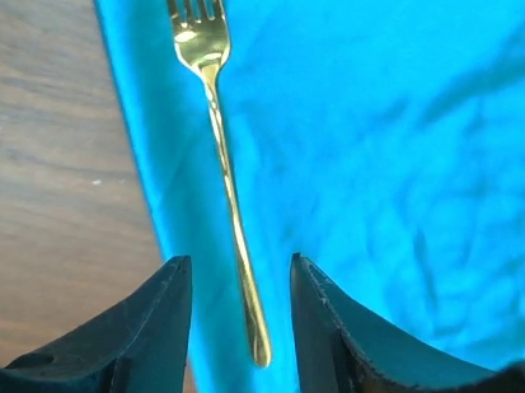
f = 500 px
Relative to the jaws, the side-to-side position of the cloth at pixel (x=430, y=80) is 8.6 cm to the right.
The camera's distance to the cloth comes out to 22.6 cm.
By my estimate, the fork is 22.0 cm from the camera.
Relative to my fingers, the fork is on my left.
